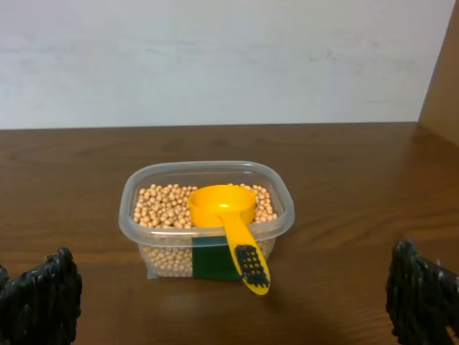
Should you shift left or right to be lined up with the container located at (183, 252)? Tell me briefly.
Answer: The container located at (183, 252) lies to the gripper's left.
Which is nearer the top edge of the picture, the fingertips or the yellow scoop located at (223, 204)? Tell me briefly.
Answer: The yellow scoop located at (223, 204) is closer to the top edge than the fingertips.
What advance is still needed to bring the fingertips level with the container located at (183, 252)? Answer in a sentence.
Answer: The container located at (183, 252) lies ahead of the gripper tips, along the gripper axis, by 14.7 cm.
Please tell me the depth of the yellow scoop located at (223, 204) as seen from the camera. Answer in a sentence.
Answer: The photo places the yellow scoop located at (223, 204) at a depth of 32.0 cm.
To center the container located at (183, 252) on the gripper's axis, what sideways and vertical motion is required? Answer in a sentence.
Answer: The gripper should go 4.0 cm to the left and 10.8 cm down.
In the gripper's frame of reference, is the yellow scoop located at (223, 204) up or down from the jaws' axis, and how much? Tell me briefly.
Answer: Go 9.3 cm down.
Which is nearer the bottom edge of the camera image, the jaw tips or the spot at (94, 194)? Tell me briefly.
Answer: The jaw tips are closer to the bottom edge than the spot at (94, 194).
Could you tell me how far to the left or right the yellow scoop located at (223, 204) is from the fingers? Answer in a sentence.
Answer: The side-to-side move that centers the gripper on the yellow scoop located at (223, 204) is 0.5 cm to the left.
